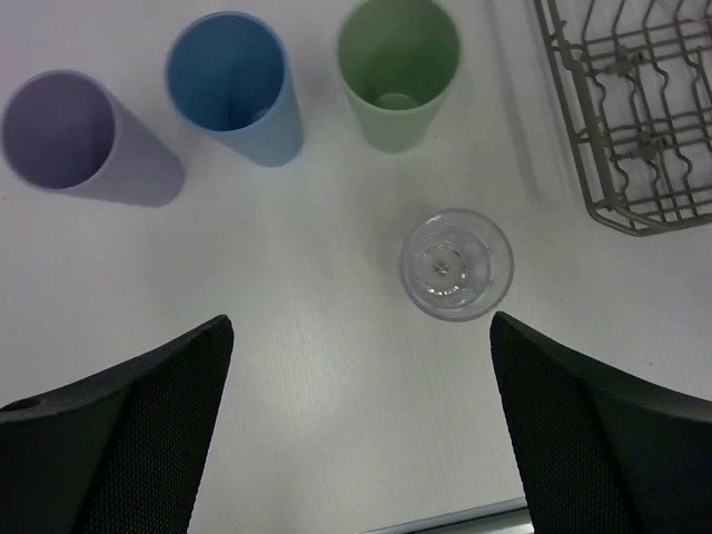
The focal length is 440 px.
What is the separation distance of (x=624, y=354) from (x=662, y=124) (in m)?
0.216

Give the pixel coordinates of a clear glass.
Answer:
[456, 264]

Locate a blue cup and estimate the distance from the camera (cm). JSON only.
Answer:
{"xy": [234, 83], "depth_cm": 36.5}

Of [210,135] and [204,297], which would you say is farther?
[204,297]

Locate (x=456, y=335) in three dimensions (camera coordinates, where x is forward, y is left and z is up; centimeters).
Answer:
(40.3, -8.7, -6.2)

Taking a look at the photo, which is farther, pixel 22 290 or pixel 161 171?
pixel 22 290

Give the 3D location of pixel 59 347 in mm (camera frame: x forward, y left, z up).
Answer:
(422, 296, -77)

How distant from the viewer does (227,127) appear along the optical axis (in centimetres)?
39.1

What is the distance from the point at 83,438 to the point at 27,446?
0.48 inches

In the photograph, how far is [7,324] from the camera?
425mm

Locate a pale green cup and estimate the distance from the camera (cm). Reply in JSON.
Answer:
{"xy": [397, 67], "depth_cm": 36.6}

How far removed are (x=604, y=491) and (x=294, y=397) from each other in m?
0.357

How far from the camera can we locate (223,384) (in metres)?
0.140

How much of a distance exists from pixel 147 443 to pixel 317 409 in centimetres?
32.9

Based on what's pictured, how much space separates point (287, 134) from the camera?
349mm

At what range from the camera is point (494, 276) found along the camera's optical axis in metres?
0.402

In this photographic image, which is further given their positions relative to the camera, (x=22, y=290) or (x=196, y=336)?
(x=22, y=290)

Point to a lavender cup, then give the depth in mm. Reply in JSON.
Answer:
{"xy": [68, 134], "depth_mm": 348}

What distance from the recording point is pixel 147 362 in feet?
0.334

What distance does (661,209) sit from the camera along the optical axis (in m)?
0.391

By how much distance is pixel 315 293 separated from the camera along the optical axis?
16.21 inches
